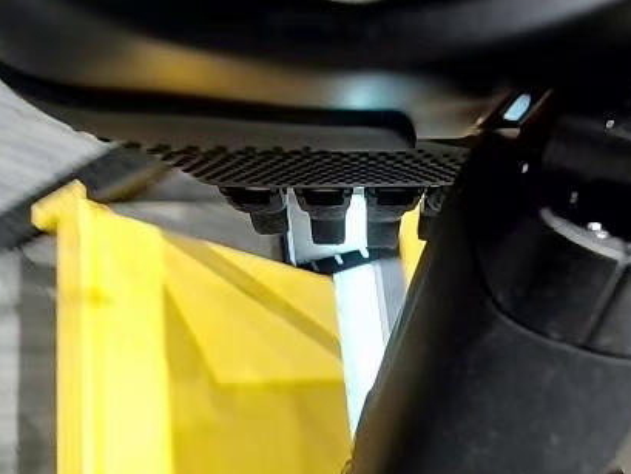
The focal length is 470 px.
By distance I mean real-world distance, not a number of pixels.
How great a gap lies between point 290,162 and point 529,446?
67 mm

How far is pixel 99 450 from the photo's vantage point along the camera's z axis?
1.517 ft

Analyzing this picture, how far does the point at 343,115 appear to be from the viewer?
67 millimetres

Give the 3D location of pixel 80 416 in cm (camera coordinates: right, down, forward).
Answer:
(-22.7, 17.6, 47.1)

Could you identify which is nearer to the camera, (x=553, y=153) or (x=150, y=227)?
(x=553, y=153)

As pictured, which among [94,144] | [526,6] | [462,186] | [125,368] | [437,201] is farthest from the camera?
[94,144]

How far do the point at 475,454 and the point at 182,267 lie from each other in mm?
551

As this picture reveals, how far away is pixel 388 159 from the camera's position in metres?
0.085

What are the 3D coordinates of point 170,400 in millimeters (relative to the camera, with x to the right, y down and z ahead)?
(-162, 185, 533)

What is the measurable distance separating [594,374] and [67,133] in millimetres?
826

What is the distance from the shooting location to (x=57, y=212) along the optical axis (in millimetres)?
571

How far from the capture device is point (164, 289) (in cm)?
56.7

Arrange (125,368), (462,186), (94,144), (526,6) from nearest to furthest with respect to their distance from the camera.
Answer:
(526,6), (462,186), (125,368), (94,144)

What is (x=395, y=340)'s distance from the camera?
0.090 m

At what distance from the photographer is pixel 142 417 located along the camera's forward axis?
0.504 metres

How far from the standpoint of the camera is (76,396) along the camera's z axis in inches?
19.07

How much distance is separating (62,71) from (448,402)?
2.97 inches

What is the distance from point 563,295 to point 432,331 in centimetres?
2.3

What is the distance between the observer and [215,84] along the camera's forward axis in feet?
0.211

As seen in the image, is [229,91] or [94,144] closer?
[229,91]

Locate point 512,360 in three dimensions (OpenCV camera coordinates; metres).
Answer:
(0.032, 0.020, 0.072)

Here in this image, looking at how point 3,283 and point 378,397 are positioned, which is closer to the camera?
point 378,397
